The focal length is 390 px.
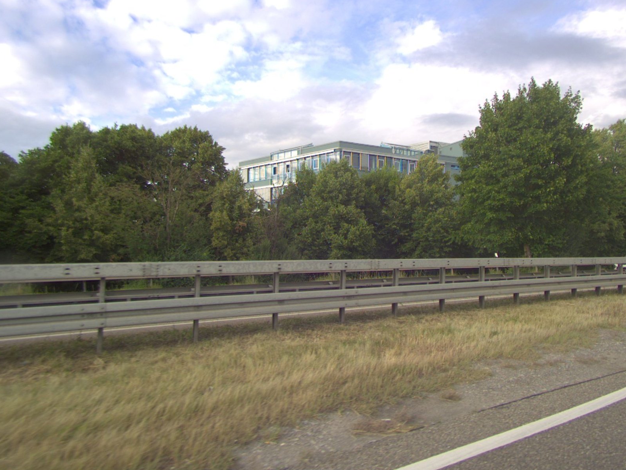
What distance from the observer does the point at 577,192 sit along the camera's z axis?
25.4 m

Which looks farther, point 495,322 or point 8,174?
point 8,174

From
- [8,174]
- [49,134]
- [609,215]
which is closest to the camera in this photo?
[8,174]

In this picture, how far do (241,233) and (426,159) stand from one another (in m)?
19.7

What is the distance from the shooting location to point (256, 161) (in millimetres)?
58672

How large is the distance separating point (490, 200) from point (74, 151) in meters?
29.5

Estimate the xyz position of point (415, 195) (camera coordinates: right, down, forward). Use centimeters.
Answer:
(952, -359, 3600)

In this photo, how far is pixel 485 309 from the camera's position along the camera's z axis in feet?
26.7

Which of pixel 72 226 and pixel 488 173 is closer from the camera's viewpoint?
pixel 72 226

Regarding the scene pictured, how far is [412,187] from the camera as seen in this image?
3708cm

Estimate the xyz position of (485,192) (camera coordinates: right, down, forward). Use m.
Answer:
(11.85, -2.81, 26.57)

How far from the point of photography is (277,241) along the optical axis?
20.5m

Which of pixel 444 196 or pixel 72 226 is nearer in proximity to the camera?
pixel 72 226

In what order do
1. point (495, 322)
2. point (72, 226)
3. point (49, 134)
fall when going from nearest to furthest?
point (495, 322) → point (72, 226) → point (49, 134)

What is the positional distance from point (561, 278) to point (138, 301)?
10.3 meters

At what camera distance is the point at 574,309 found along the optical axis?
8.34 meters

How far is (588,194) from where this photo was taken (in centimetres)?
3029

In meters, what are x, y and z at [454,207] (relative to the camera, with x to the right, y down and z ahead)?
(13.17, -2.48, 35.83)

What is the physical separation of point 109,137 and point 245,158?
3132cm

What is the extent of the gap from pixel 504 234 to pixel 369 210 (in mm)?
13898

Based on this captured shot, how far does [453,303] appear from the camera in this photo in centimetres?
915

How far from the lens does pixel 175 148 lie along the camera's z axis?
1304 inches

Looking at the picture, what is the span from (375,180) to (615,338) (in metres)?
36.2
